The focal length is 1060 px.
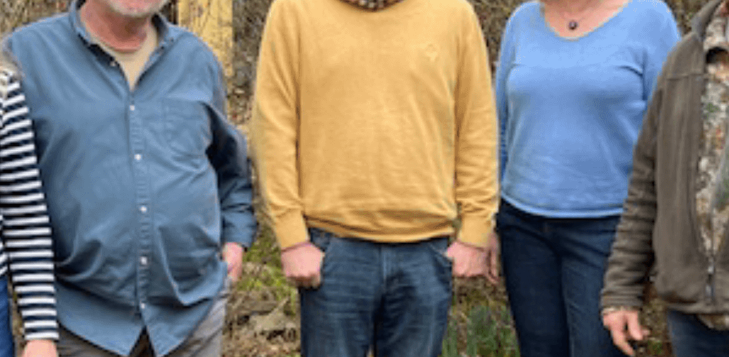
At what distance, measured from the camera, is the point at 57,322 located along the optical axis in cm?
268

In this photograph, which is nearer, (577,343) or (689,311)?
(689,311)

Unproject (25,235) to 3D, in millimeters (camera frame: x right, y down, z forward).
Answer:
(-825, 139, 2565)

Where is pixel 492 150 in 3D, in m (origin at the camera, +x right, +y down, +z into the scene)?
(0.39, -0.08, 3.22)

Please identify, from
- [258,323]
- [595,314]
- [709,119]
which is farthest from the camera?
[258,323]

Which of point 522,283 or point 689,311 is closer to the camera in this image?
point 689,311

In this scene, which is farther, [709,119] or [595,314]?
[595,314]

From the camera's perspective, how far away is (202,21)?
5.94 m

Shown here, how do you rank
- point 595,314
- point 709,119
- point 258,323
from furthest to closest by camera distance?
point 258,323 > point 595,314 > point 709,119

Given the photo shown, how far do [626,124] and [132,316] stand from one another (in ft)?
5.01

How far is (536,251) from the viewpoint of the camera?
327 cm

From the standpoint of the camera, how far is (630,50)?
3162 mm

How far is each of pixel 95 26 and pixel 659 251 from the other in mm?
1581

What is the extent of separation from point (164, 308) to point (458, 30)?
1.17m

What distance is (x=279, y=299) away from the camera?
21.2 feet

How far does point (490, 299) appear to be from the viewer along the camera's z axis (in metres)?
6.15

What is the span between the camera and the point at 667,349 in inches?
210

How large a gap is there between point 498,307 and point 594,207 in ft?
9.49

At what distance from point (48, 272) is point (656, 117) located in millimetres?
1622

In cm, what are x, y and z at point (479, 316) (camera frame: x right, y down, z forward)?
(58, 70, 546)

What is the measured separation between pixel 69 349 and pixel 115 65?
2.44 ft

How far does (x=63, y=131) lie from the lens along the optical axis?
2633 mm

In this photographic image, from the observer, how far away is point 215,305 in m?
2.90
